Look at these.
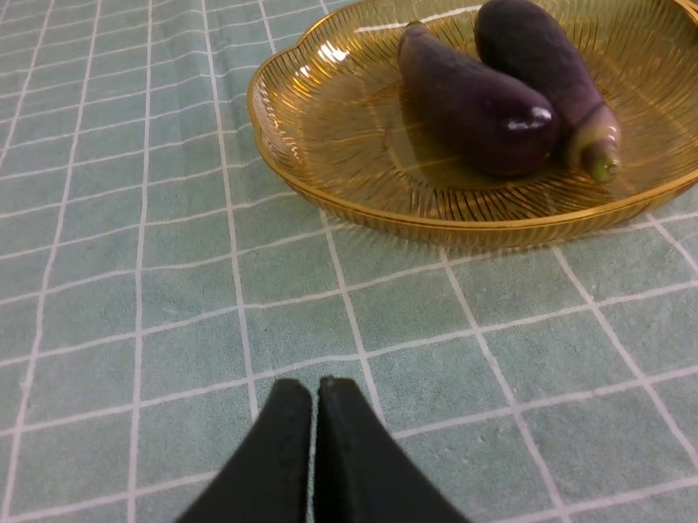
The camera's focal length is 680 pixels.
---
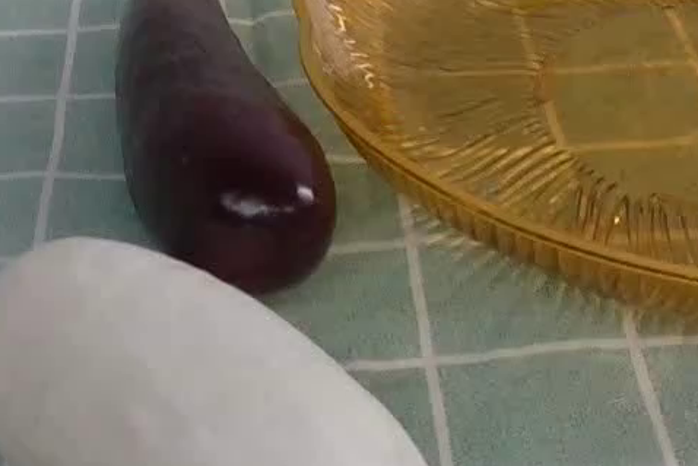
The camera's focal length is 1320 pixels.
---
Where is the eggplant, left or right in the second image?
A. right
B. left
B. left
